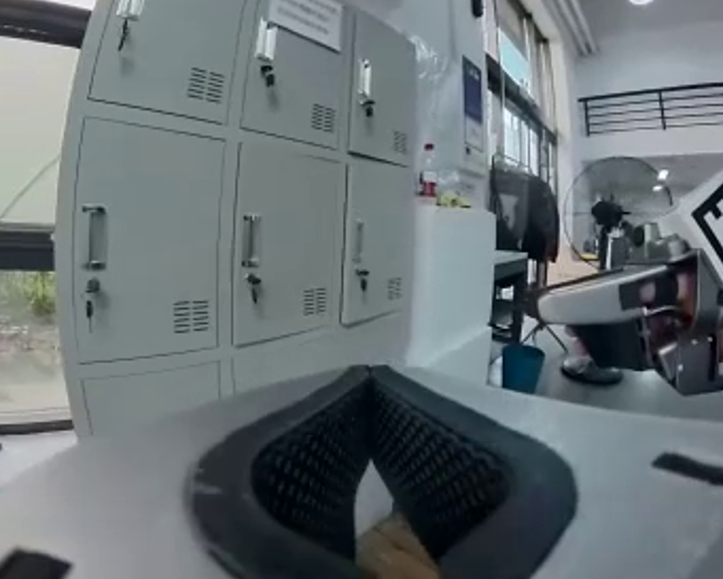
> Where along the depth axis is the lockers at pixel (244, 244), counting from the camera? I need it in m.
0.64 m.
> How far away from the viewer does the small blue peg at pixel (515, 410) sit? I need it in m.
No small blue peg in view.
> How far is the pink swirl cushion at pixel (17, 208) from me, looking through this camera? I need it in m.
No pink swirl cushion visible.
